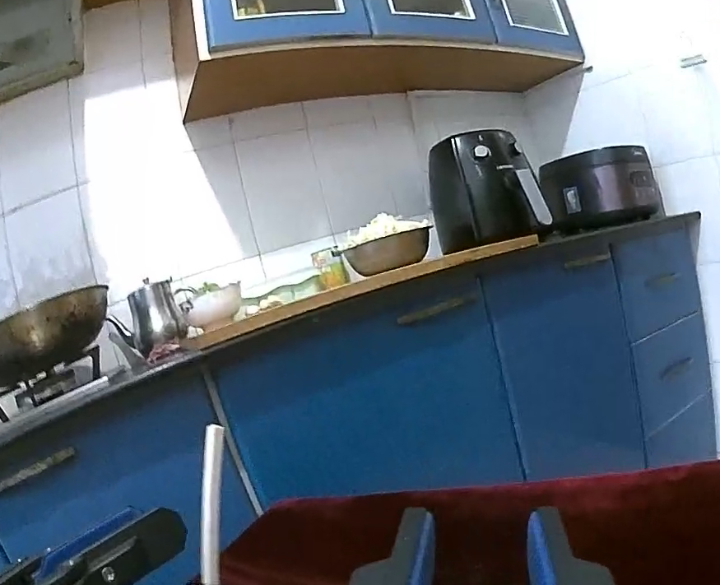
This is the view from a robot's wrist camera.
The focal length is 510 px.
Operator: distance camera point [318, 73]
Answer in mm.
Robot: Roughly 1125 millimeters from the viewpoint.
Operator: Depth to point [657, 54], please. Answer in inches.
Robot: Estimated at 44.2 inches.
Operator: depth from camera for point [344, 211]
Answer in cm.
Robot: About 130.4 centimeters from the camera.
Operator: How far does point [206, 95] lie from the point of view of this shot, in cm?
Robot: Close to 104.3 centimeters.
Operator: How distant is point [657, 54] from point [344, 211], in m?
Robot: My estimate is 0.965 meters.
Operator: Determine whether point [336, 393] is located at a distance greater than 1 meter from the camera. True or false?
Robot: false
